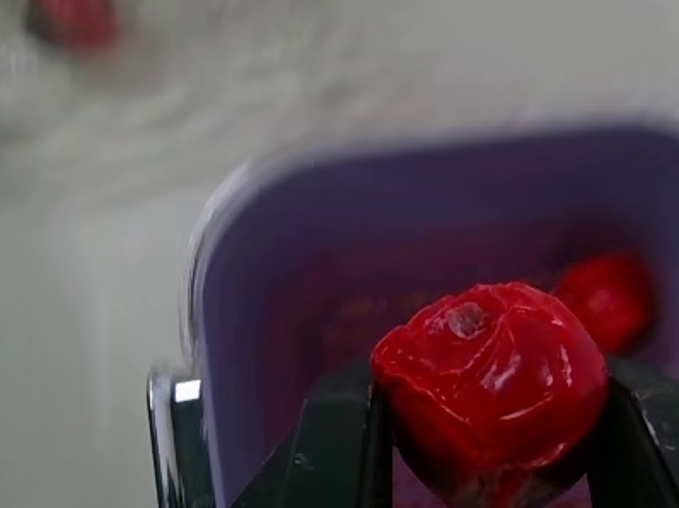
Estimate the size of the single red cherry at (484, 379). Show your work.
Physical span: about 2.9 cm
Endpoints: (431, 304), (564, 492)
Apparent span = sqrt((564 - 431)^2 + (492 - 304)^2) = 230 px
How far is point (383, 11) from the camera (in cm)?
26.3
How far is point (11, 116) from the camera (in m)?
0.243
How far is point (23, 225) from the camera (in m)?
0.236
